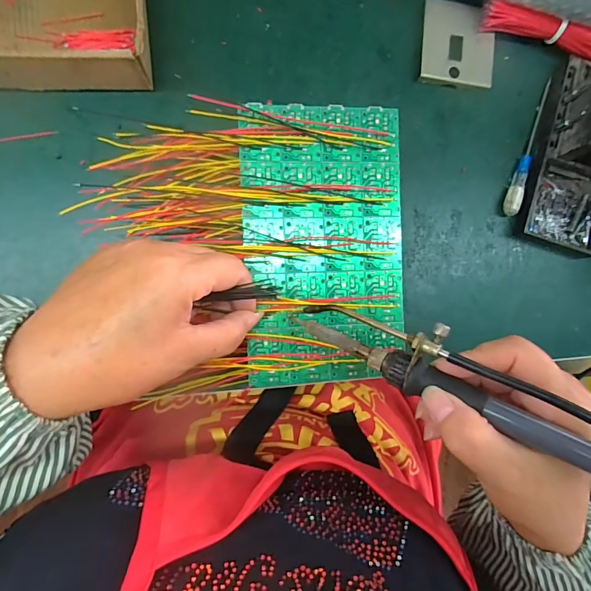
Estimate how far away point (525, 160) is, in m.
0.346
